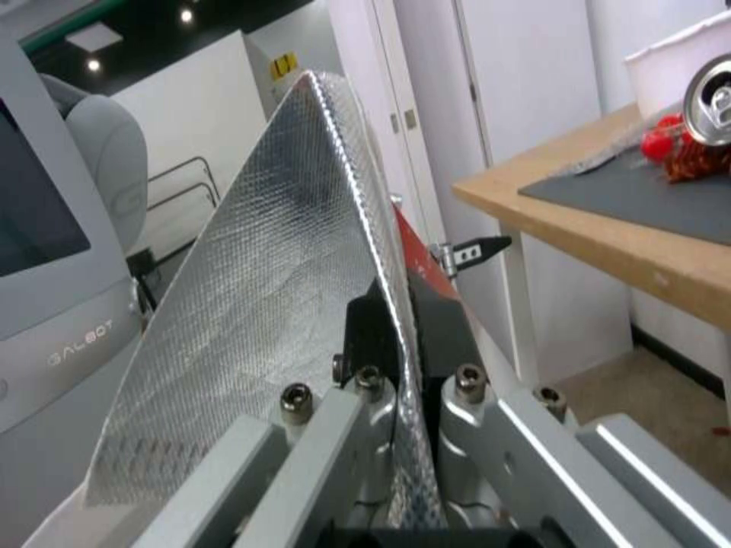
* **shallower of point (525, 55) and point (158, 158):** point (525, 55)
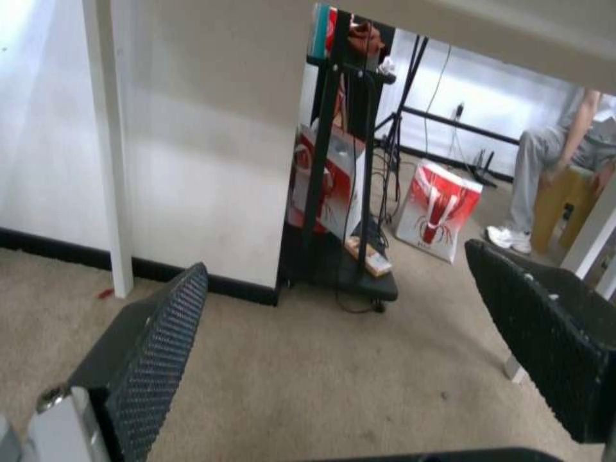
* **shallower of point (313, 33) and point (588, 327):** point (588, 327)
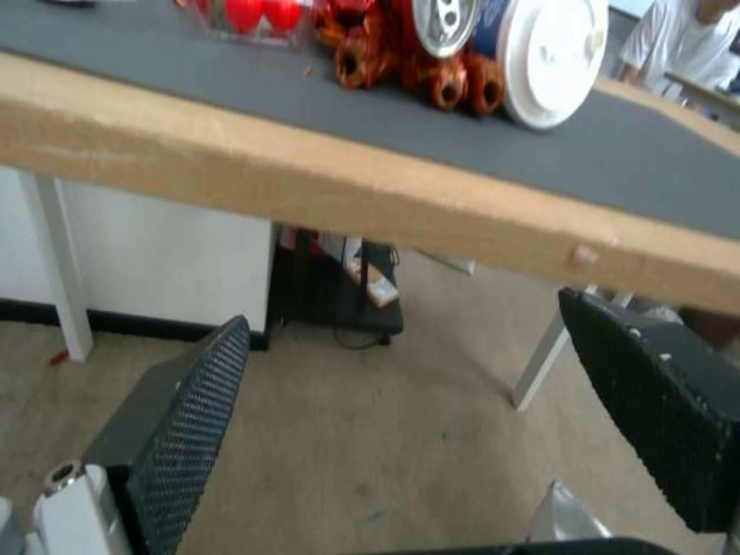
* **shallower of point (497, 157) and point (303, 293):** point (497, 157)
